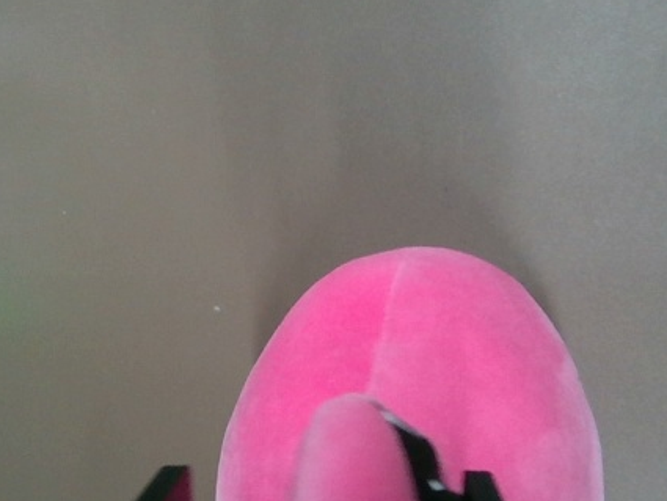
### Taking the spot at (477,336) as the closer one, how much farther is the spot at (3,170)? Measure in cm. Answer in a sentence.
The range offset of the spot at (3,170) beyond the spot at (477,336) is 20.7cm.

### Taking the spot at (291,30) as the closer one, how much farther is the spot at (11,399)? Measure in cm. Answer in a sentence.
The range offset of the spot at (11,399) beyond the spot at (291,30) is 5.6cm.

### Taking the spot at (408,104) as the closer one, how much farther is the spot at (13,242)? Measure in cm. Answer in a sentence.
The range offset of the spot at (13,242) beyond the spot at (408,104) is 8.6cm.

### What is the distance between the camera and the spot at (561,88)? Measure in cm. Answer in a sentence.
Looking through the camera, the spot at (561,88) is about 29.7cm away.

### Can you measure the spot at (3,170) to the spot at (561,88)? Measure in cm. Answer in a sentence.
The spot at (3,170) and the spot at (561,88) are 34.9cm apart.

